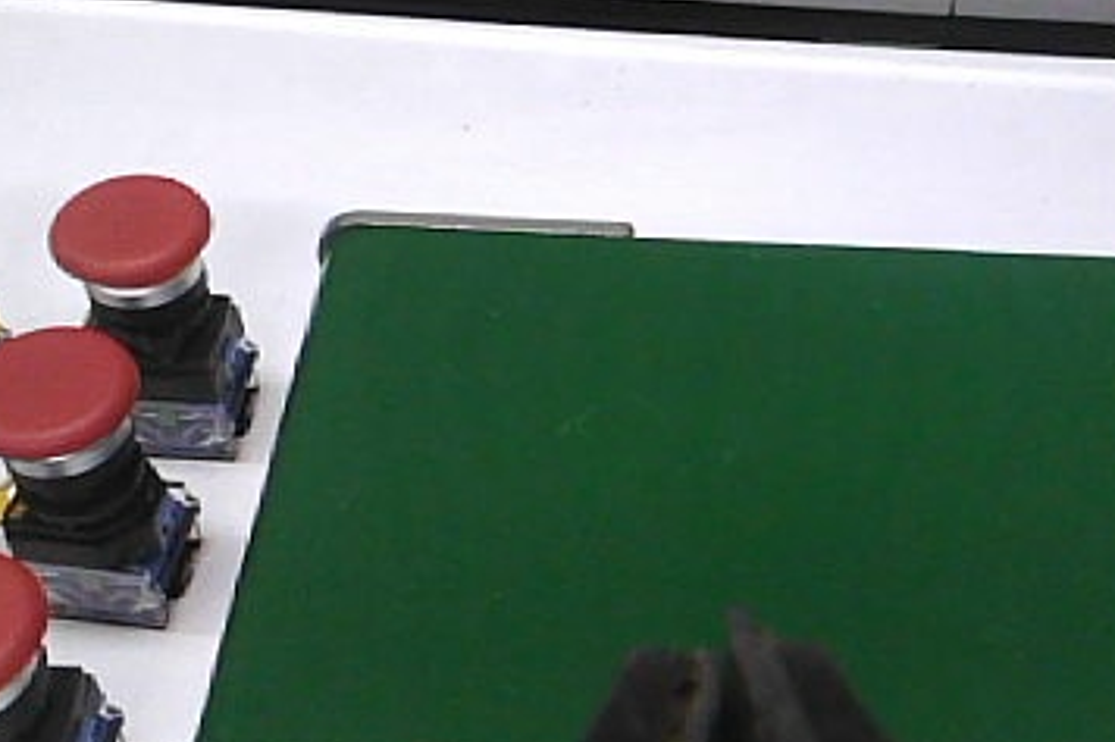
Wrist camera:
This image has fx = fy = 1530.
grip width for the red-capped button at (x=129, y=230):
3.7 cm
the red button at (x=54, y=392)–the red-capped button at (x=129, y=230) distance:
5.3 cm
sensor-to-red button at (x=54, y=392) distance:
33.8 cm
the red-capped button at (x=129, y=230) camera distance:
37.4 cm
